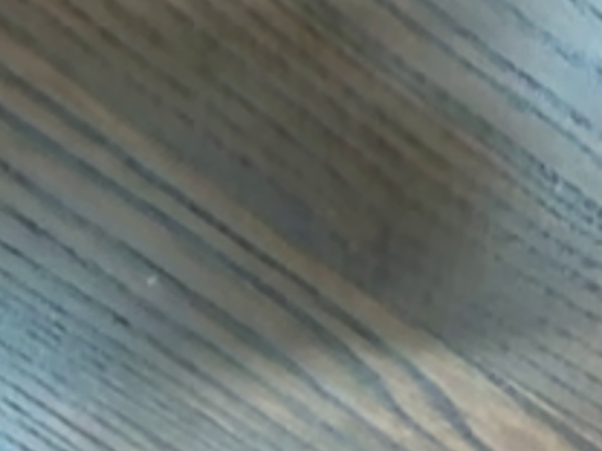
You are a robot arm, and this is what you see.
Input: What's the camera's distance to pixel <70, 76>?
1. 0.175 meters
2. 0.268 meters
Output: 1
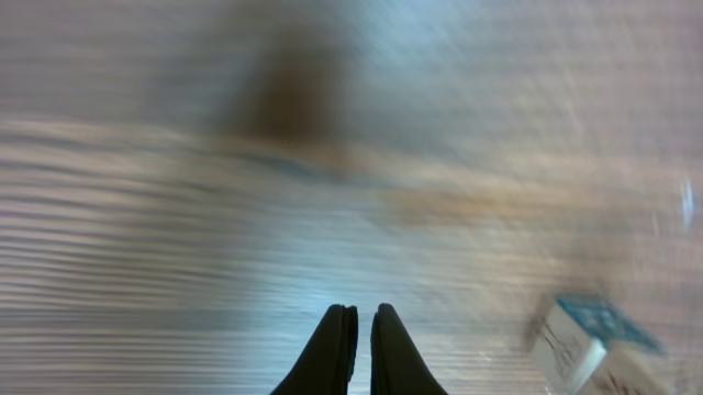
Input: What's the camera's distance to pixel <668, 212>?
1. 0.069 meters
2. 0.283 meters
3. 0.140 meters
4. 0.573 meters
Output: 3
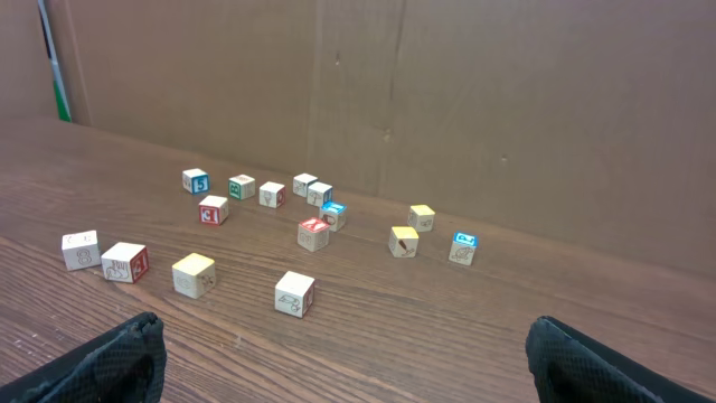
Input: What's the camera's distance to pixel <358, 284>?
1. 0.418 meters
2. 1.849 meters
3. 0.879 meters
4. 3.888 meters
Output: 1
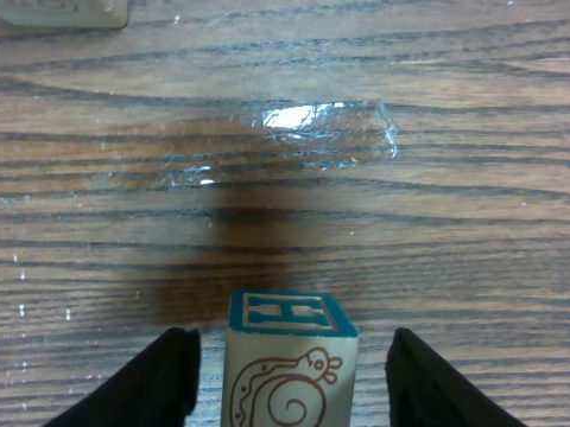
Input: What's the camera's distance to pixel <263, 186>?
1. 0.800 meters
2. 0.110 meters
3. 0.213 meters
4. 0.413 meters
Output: 2
